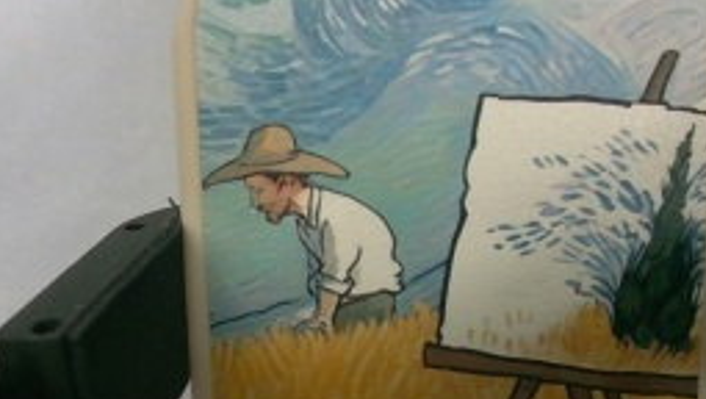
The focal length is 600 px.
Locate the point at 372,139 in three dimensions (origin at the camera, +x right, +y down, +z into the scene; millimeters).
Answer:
(3, -7, 76)

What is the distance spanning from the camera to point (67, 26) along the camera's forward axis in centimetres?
13.0

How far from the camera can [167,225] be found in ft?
0.266

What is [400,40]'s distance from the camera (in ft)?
0.243

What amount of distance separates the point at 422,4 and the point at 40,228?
95mm

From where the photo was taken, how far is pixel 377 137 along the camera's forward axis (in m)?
0.075

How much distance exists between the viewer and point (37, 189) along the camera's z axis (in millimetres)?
128

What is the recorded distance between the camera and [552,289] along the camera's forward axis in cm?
7.6

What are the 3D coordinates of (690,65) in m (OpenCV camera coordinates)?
(0.042, -0.017, 0.072)

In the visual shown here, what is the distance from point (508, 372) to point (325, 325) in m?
0.025

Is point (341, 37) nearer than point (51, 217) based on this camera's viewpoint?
Yes

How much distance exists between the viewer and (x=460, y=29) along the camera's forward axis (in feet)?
0.240

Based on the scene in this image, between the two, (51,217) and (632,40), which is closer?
(632,40)

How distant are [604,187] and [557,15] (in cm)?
2.2

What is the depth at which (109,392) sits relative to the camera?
2.58 inches

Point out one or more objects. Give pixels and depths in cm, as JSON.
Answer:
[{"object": "case", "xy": [449, 181], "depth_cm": 7.5}]

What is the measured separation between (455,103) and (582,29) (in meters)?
0.018
